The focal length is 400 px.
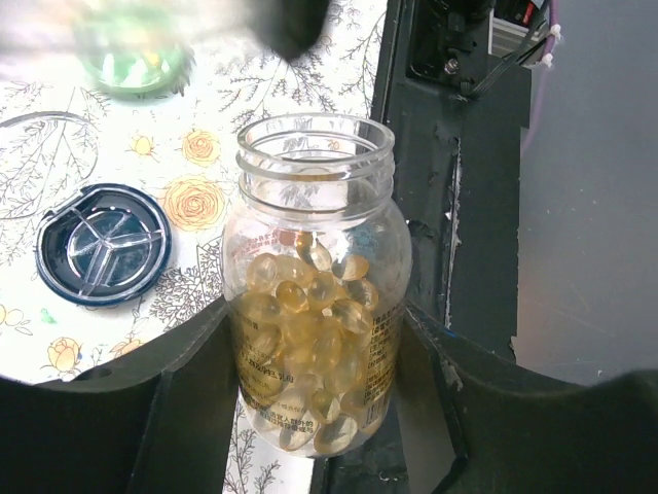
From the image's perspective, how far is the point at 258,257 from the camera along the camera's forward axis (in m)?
0.094

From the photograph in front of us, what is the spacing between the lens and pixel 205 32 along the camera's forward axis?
0.993 ft

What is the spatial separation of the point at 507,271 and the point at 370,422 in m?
0.224

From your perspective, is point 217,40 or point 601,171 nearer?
point 217,40

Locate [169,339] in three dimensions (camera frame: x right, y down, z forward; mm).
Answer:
(-36, 21, 96)

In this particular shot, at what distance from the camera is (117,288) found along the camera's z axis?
231mm

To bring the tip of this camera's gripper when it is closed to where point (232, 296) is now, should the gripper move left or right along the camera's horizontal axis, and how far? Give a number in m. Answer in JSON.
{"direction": "left", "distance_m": 0.022}

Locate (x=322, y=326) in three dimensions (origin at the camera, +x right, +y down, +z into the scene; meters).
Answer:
(0.000, 0.018, 0.096)

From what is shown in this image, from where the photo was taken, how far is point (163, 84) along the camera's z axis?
0.276m

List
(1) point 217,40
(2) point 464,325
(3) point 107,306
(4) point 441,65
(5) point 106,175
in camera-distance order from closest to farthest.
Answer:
(3) point 107,306 → (5) point 106,175 → (2) point 464,325 → (1) point 217,40 → (4) point 441,65

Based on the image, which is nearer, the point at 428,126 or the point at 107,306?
the point at 107,306

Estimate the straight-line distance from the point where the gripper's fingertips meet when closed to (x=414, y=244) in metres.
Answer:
0.162

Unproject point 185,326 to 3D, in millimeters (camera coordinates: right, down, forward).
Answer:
(-35, 20, 104)

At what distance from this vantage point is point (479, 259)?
299mm

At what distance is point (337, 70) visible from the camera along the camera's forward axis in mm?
318

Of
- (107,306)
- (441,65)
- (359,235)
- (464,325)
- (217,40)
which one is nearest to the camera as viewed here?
(359,235)

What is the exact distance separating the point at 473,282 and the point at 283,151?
231mm

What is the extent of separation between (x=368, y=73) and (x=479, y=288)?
0.621 ft

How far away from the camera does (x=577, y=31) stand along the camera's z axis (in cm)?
38.9

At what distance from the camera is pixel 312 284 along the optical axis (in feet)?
0.302

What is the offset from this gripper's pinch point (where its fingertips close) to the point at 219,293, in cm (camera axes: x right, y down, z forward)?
(-6.2, 0.9, 10.5)

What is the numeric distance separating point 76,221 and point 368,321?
211mm

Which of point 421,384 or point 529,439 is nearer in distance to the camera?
point 529,439

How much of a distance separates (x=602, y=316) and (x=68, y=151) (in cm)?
40.2

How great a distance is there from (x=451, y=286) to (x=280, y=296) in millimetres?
220

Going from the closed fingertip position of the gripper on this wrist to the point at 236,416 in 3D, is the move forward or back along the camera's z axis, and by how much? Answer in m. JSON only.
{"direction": "forward", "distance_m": 0.088}

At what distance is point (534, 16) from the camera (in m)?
0.385
